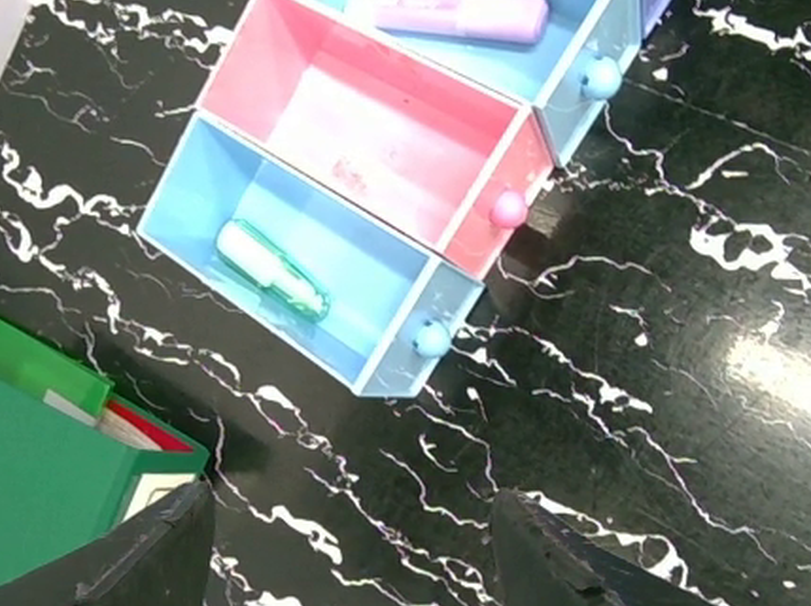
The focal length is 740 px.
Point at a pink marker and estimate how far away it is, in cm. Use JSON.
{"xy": [465, 14], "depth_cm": 39.2}
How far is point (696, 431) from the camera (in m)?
0.357
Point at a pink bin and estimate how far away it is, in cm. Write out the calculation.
Pixel: (441, 155)
Endpoints: (237, 31), (526, 207)
Span in pixels = √((526 − 237)² + (207 − 31)²) = 338 px
Real span ≈ 18.0 cm
Depth = focal length × real span ÷ span in pixels = 740 × 18.0 ÷ 338 = 39.4 cm
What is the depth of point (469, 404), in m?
0.402
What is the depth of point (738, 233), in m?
0.355
